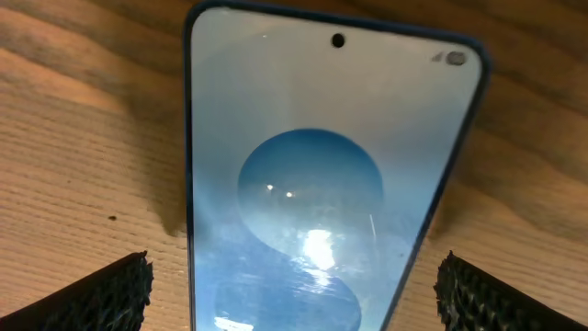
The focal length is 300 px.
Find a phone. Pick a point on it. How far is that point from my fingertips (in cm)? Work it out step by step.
Where the fingertips would meet: pixel (293, 271), depth ≈ 9.5 cm
Phone: pixel (333, 99), depth ≈ 7.9 cm
Ahead = object depth − fingertip depth = 7.9 − 9.5 = -1.6 cm
Right of the fingertips ≈ 1.1 cm
Down from the fingertips ≈ -5.1 cm
Distance = √(ahead² + right² + down²) = √((-1.6)² + 1.1² + (-5.1)²) = 5.5 cm
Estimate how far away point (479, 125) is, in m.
0.09
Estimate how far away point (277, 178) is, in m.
0.09
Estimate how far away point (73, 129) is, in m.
0.09
